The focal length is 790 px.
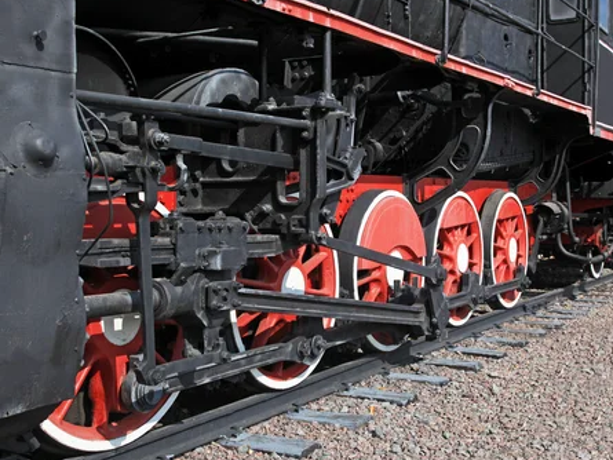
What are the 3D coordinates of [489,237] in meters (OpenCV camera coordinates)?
(1.62, 0.07, 7.01)

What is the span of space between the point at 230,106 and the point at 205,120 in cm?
43

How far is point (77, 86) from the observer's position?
3.46 metres

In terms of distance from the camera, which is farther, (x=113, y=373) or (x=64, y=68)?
(x=113, y=373)

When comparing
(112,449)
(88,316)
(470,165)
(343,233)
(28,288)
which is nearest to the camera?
(28,288)

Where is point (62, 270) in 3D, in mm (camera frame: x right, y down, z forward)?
(-749, 125, 2418)

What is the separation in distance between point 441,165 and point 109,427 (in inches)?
139

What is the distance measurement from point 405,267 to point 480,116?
1670 mm

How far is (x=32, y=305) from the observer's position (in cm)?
232

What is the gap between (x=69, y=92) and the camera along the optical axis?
2.42 meters

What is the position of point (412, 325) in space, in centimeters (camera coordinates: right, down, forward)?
(70, 64, 527)

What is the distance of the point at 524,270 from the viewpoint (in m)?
7.60

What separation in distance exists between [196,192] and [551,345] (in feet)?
11.7

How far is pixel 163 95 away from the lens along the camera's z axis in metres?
3.78

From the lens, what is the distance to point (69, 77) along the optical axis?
2.41m

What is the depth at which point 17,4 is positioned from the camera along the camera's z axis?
2261mm

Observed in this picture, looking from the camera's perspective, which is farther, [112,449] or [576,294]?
[576,294]

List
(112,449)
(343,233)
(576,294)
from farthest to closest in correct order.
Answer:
(576,294) > (343,233) > (112,449)

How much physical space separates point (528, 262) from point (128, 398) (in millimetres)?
5984

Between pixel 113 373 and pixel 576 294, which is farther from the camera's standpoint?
pixel 576 294

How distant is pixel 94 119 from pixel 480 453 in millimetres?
2294

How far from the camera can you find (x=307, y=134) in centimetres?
394

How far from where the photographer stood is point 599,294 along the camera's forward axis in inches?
364
